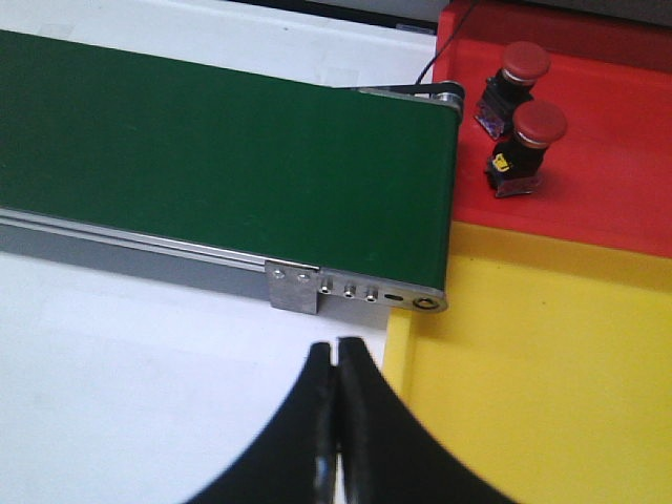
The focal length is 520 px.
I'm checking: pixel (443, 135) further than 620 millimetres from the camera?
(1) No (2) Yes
(1) No
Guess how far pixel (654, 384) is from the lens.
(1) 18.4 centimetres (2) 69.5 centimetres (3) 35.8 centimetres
(3) 35.8 centimetres
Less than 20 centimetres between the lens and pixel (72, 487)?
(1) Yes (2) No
(2) No
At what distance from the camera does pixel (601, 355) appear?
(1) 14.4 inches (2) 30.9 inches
(1) 14.4 inches
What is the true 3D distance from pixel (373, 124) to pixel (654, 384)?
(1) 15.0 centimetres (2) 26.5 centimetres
(2) 26.5 centimetres
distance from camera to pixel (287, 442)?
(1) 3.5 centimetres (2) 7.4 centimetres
(2) 7.4 centimetres
